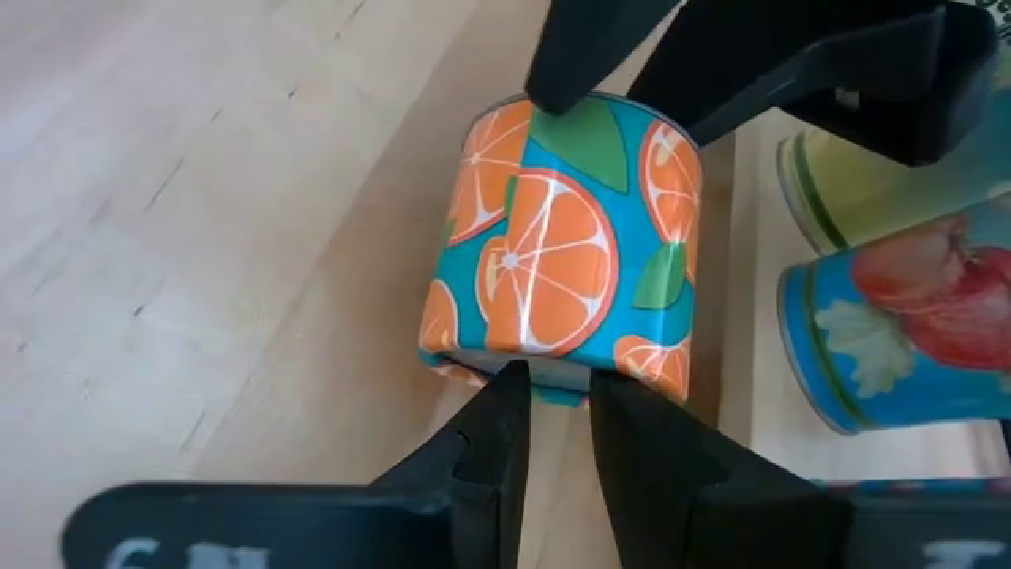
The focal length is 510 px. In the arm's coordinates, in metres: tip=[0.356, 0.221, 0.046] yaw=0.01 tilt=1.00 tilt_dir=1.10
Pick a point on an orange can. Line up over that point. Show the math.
Orange can: at (567, 255)
Spot straight below the gripper: (557, 378)
Error right in the picture: about -0.014 m
Error up in the picture: about 0.015 m
Picture right, in the arm's axes = (cos(yaw), sin(yaw)) = (cos(0.01), sin(0.01)) = (1.000, 0.010)
Picture up, in the arm's axes = (-sin(yaw), cos(yaw)) = (-0.010, 1.000)
Move = error right * picture right + error up * picture up = -0.014 * (1.000, 0.010) + 0.015 * (-0.010, 1.000) = (-0.014, 0.015) m
New position = tip + move = (0.356, 0.221) + (-0.014, 0.015) = (0.342, 0.236) m
Distance to move = sqrt((-0.014)^2 + 0.015^2) = 0.021 m
Lined up already (within 0.02 m)? 0.021 >= 0.02, so no
